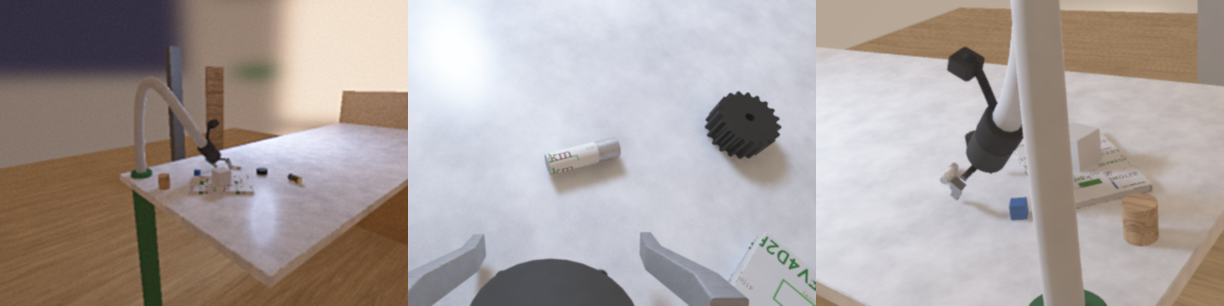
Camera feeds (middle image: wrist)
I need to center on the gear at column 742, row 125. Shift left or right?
Right
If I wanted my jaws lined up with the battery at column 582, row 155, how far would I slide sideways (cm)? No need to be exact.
Right: 1 cm
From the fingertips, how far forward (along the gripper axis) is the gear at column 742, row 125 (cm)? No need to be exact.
Around 6 cm
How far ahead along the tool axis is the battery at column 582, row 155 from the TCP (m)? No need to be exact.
Around 0.04 m
